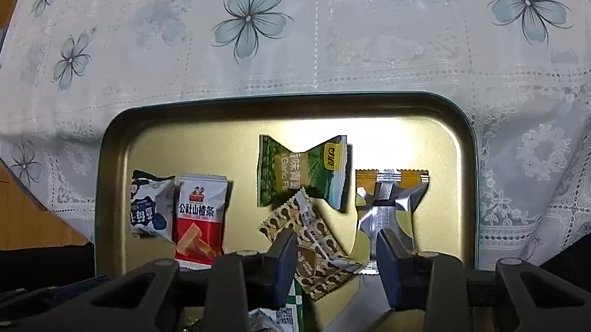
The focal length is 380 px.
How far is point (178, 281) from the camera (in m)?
0.083
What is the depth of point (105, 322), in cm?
5.5
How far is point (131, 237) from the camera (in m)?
0.308
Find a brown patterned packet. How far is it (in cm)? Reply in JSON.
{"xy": [322, 269], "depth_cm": 24.9}
